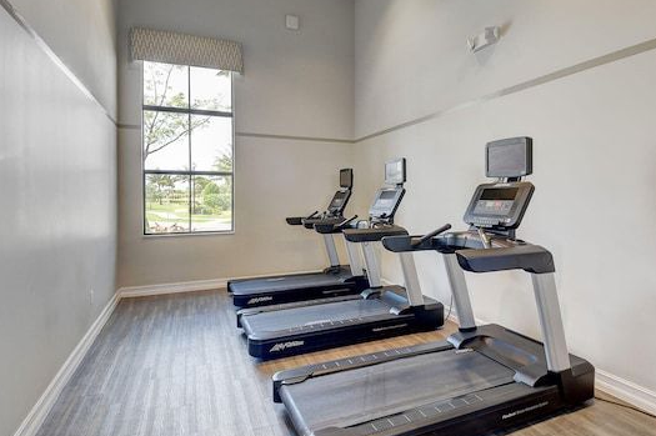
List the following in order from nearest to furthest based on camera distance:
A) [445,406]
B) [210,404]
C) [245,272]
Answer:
[445,406]
[210,404]
[245,272]

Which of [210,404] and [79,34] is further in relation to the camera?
[79,34]

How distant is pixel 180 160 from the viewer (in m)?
5.44

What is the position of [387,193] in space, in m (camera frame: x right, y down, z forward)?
(0.67, -0.28, 4.20)

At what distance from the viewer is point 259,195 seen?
5.81 m

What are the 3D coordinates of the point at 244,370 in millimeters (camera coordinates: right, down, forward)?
(-665, 1212, 3032)

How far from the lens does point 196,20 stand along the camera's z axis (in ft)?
17.7

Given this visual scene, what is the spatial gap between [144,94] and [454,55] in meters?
4.08

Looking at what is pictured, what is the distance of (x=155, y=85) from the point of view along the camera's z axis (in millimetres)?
5290

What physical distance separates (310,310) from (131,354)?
1.68 metres

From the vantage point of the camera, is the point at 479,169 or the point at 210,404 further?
the point at 479,169

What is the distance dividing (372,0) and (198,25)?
265cm

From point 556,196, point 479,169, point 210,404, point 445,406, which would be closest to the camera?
point 445,406

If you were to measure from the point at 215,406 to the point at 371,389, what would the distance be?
1.03 meters

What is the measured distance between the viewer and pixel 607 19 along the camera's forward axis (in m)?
2.59

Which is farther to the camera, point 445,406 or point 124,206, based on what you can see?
point 124,206

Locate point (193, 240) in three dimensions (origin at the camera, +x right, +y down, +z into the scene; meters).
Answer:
(-1.95, 0.32, 5.49)

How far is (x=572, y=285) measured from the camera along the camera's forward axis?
114 inches

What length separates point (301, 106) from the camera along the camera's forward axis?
602 centimetres

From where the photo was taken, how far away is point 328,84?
6.18 metres

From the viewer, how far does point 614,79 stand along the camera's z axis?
8.38 ft

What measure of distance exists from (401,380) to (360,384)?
0.28 metres

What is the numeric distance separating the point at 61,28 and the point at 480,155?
3638 millimetres
